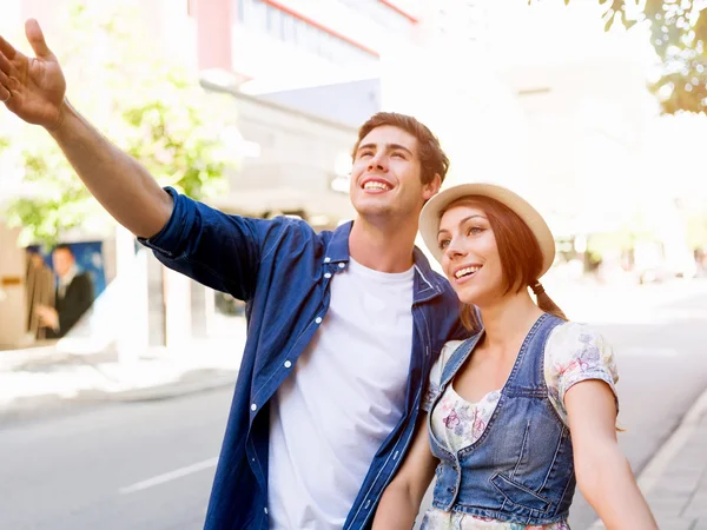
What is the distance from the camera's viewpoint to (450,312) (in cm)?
235

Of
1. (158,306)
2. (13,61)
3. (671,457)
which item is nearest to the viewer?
(13,61)

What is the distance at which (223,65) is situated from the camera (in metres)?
28.9

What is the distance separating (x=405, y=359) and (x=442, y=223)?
382 mm

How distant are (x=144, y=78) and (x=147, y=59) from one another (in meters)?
0.39

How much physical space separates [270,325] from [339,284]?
0.76 ft

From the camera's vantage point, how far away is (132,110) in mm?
15250

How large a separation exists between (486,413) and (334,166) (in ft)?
80.0

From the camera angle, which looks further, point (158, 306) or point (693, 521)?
point (158, 306)

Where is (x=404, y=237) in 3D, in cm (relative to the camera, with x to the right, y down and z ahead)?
(15, -8, 241)

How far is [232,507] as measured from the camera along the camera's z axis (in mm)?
2166

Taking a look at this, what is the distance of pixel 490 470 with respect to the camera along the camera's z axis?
1.84 metres

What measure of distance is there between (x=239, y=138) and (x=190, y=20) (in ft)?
15.8

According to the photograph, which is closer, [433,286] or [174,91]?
[433,286]

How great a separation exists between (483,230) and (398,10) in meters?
46.3

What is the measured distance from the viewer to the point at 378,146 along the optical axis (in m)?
2.37

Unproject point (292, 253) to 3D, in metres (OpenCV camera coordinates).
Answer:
(-0.16, -0.03, 2.27)

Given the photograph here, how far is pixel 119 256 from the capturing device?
53.1 feet

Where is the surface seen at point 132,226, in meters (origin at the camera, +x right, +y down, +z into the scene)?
(-0.52, -0.09, 1.97)

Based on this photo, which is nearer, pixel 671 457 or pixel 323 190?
pixel 671 457

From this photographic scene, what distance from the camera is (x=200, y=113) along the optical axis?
1592 cm

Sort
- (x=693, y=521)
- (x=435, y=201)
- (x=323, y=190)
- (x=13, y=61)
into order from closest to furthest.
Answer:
1. (x=13, y=61)
2. (x=435, y=201)
3. (x=693, y=521)
4. (x=323, y=190)

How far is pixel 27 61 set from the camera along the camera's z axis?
1763mm
